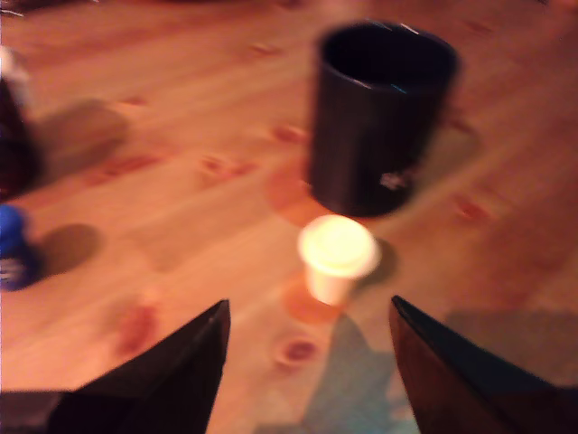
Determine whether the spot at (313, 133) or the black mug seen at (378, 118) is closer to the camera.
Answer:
The black mug seen at (378, 118)
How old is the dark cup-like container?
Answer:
The photo can't show how old it is.
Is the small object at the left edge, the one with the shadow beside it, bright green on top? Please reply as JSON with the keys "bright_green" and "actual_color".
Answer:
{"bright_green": false, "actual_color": "blue"}
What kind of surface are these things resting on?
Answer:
A knotty wooden surface
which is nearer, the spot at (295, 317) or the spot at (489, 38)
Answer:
The spot at (295, 317)
